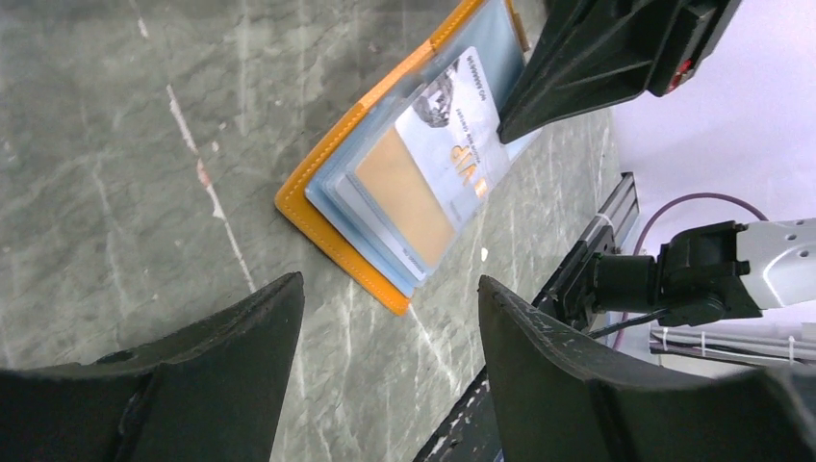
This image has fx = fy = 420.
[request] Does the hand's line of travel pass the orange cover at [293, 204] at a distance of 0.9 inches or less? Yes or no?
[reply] No
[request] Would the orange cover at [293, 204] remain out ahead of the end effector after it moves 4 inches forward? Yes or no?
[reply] No
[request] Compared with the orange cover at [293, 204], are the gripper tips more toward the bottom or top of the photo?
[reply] Bottom
